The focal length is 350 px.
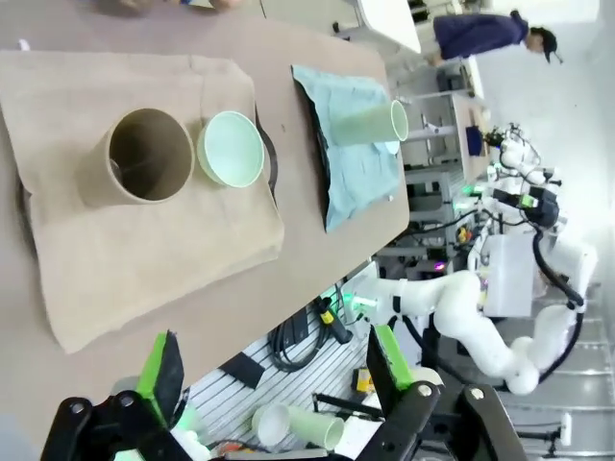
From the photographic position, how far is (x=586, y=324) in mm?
3366

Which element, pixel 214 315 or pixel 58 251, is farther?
pixel 214 315

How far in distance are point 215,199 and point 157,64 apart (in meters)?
0.227

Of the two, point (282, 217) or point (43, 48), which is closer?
point (43, 48)

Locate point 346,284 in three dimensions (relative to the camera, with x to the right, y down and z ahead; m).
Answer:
(0.146, 0.149, 1.101)

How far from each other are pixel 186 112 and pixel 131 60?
0.118m

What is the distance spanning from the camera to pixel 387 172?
3.233ft

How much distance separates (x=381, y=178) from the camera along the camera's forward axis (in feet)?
3.132

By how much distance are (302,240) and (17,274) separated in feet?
1.696

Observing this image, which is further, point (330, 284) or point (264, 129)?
point (330, 284)

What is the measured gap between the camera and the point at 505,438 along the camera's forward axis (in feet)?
0.246

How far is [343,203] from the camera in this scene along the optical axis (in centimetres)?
78.1

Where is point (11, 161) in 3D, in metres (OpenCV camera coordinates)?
(-0.329, -0.086, 0.291)

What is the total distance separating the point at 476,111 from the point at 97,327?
312.4cm

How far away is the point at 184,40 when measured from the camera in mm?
472

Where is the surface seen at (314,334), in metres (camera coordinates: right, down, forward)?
(0.040, 0.276, 0.970)

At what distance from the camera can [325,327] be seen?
3.268 feet

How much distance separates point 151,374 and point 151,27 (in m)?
0.511

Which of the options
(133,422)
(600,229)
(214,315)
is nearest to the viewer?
(133,422)

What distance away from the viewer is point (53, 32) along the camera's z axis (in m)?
0.308

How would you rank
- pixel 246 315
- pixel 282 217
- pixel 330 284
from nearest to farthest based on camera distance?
pixel 246 315 < pixel 282 217 < pixel 330 284

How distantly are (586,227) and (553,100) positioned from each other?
71.06 inches

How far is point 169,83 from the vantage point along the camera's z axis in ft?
1.462
